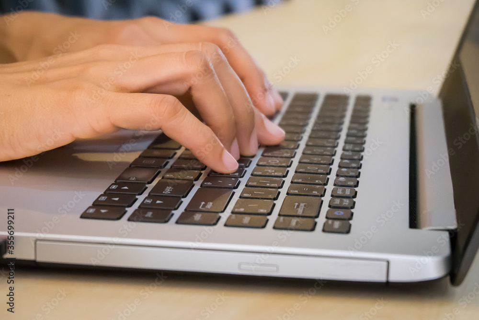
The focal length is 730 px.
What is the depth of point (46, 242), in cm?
27.8
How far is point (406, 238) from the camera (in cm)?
27.3
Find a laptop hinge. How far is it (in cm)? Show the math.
Location: (433, 171)
Opposite edges: (429, 101), (437, 229)
Apparent size = √((437 − 429)² + (229 − 101)²) = 128 px
Physical size ≈ 5.8 cm
Depth = focal length × physical size / apparent size = 730 × 5.8 / 128 = 33.1 cm
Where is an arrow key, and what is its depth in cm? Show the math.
Location: (103, 213)
Opposite edges: (81, 214), (126, 211)
Apparent size = √((126 − 81)² + (214 − 211)²) = 45 px
Physical size ≈ 1.8 cm
Depth = focal length × physical size / apparent size = 730 × 1.8 / 45 = 29.2 cm
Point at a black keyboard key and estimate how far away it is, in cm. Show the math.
Location: (210, 200)
Opposite edges: (186, 206), (232, 195)
Apparent size = √((232 − 186)² + (206 − 195)²) = 47 px
Physical size ≈ 1.9 cm
Depth = focal length × physical size / apparent size = 730 × 1.9 / 47 = 29.5 cm
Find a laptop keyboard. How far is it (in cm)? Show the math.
Location: (260, 181)
Opposite edges: (80, 217), (363, 149)
Apparent size = √((363 − 80)² + (217 − 149)²) = 291 px
Physical size ≈ 12.8 cm
Depth = focal length × physical size / apparent size = 730 × 12.8 / 291 = 32.1 cm
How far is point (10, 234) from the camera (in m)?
0.28
